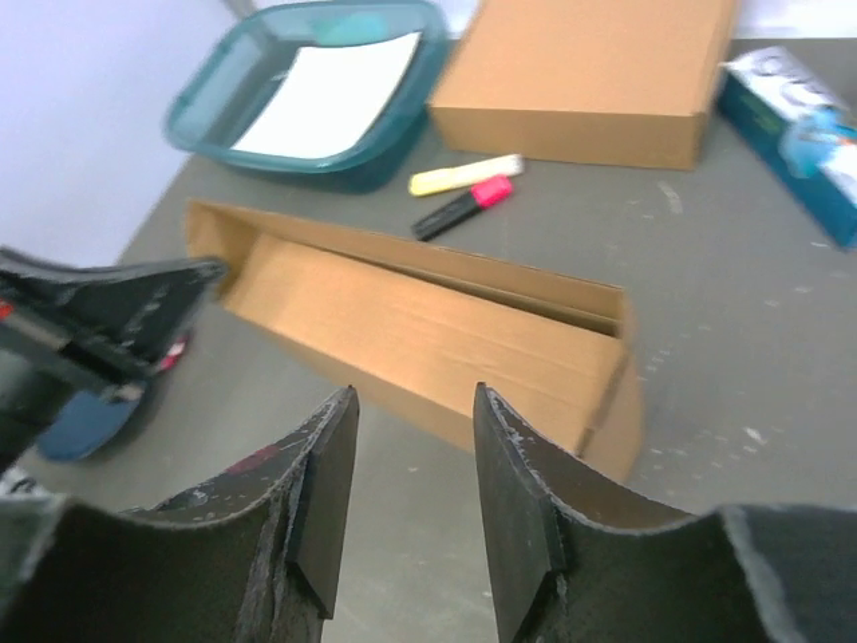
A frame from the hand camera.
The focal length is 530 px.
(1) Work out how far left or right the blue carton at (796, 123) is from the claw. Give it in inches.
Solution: 11.7 in to the right
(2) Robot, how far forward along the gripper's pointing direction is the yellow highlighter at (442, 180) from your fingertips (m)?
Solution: 0.394 m
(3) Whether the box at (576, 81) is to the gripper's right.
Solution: Yes
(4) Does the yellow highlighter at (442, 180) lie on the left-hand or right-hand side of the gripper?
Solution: Right
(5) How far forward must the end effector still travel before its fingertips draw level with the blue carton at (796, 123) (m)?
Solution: 0.308 m
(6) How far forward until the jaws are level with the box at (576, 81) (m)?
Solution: 0.406 m
